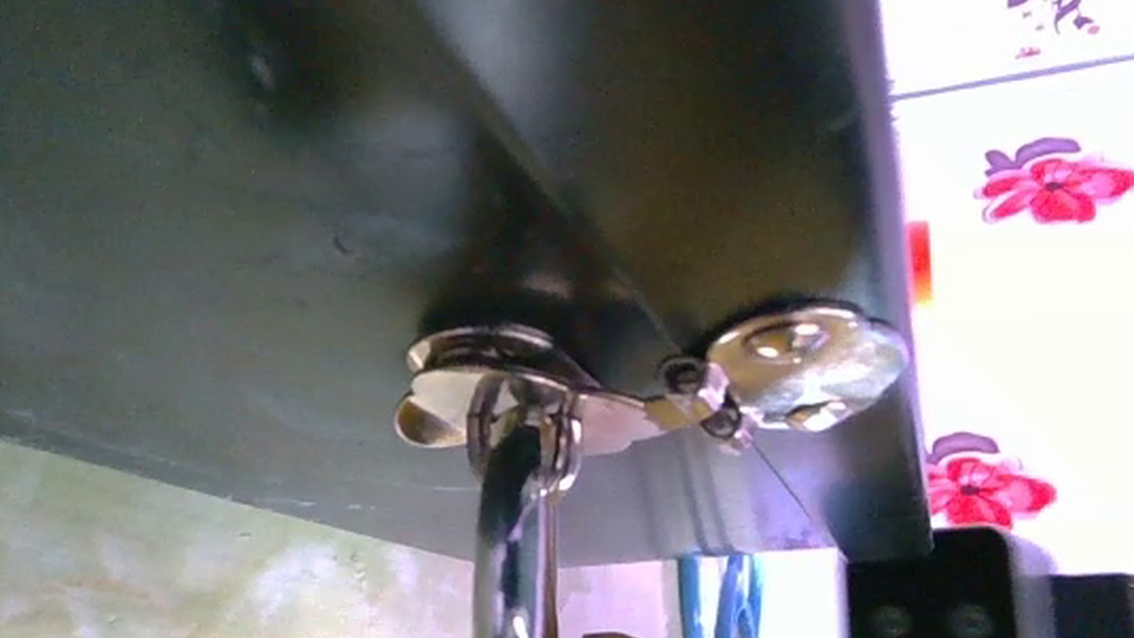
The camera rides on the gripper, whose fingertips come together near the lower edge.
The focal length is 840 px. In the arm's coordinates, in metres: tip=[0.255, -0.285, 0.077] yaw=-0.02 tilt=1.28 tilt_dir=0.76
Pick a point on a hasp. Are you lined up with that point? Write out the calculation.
Hasp: at (492, 365)
Spot straight below the gripper: (138, 606)
Offset right in the image ≈ -0.022 m (measured in the arm's xy plane; from this camera angle, the point appears right of the landing spot)
Offset up in the image ≈ 0.026 m
Image right, in the arm's axes = (cos(yaw), sin(yaw)) = (cos(-0.02), sin(-0.02)) = (1.000, -0.020)
Image up, in the arm's axes = (-sin(yaw), cos(yaw)) = (0.020, 1.000)
Move = offset right × image right + offset up × image up = -0.022 × (1.000, -0.020) + 0.026 × (0.020, 1.000) = (-0.021, 0.026) m
Target = tip + move = (0.255, -0.285) + (-0.021, 0.026) = (0.234, -0.259) m
Distance to move = √((-0.021)² + 0.026²) = 0.033 m
Lined up (within 0.02 m)? 0.033 ≥ 0.02, so no
